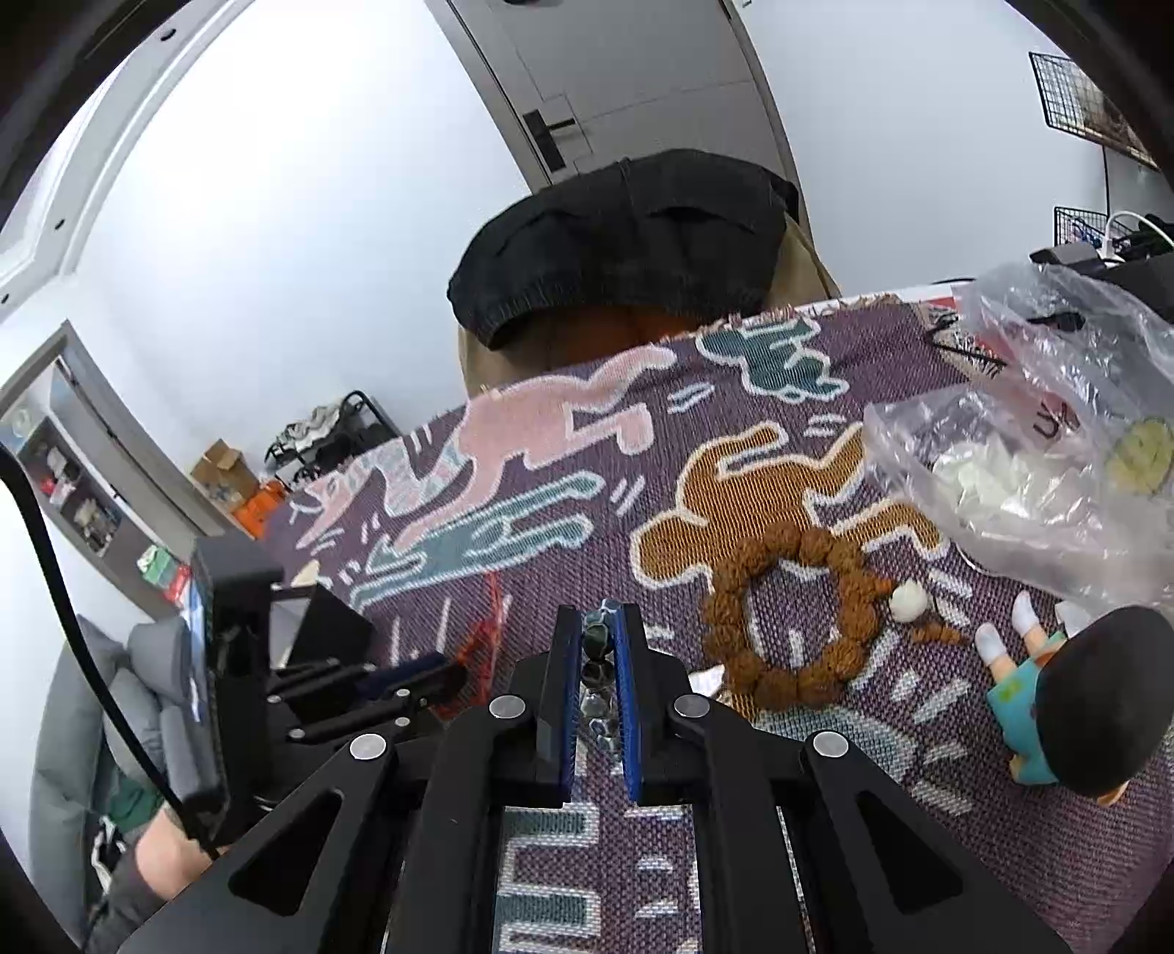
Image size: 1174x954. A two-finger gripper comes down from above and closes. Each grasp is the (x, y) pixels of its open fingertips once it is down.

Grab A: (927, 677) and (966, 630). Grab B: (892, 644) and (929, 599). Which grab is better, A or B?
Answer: B

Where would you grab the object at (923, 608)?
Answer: [[862, 589], [946, 641]]

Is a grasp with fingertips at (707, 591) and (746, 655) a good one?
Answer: No

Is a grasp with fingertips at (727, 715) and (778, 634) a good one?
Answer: Yes

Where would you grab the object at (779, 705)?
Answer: [[684, 625], [769, 618]]

